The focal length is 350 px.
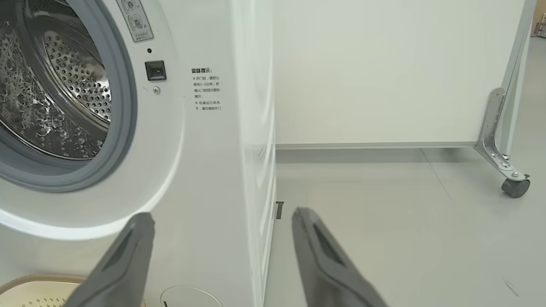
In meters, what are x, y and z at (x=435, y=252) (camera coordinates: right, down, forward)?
(0.338, 0.209, 0.779)

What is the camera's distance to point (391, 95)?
101.7 centimetres

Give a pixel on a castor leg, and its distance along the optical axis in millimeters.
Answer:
(513, 186), 935 millimeters

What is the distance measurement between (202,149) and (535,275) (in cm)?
70.1

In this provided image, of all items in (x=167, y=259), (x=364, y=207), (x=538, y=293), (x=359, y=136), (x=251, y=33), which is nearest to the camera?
(x=251, y=33)

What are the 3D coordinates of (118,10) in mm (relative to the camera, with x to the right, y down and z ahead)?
(-162, -150, 356)

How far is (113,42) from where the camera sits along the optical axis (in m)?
0.367

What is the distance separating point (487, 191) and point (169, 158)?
0.872 meters

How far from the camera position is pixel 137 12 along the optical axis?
354mm

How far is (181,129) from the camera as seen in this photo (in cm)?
39.8

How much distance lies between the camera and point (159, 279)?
0.521 m

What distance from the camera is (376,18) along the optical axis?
3.050 ft

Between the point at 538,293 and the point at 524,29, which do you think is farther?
the point at 524,29

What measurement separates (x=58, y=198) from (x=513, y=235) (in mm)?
914

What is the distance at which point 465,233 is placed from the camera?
83.2 centimetres

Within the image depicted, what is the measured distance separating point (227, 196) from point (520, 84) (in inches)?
37.37

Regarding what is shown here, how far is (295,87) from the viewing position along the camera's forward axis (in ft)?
3.307

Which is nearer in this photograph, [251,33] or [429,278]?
[251,33]
